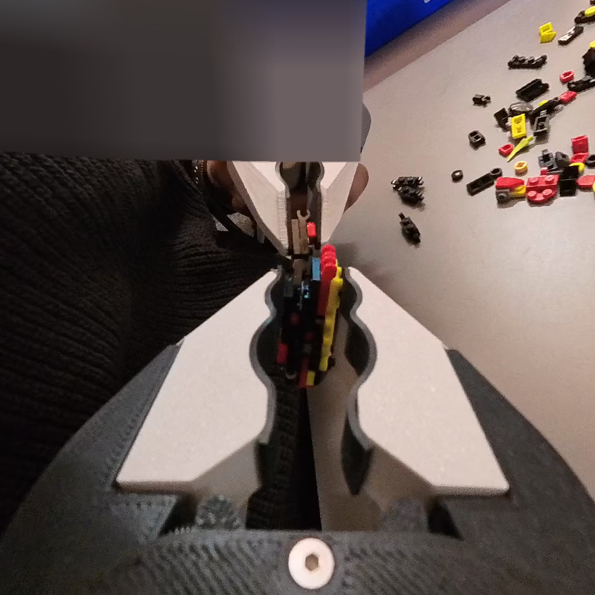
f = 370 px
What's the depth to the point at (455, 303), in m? Roughly 0.212 m.
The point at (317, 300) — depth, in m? Roughly 0.135 m.
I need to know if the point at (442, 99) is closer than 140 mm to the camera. Nope.
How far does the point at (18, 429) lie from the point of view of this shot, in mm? Roughly 135 mm.
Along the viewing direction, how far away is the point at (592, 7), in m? Roughly 0.279 m.
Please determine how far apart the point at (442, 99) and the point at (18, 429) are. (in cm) Roughly 37.8 cm.
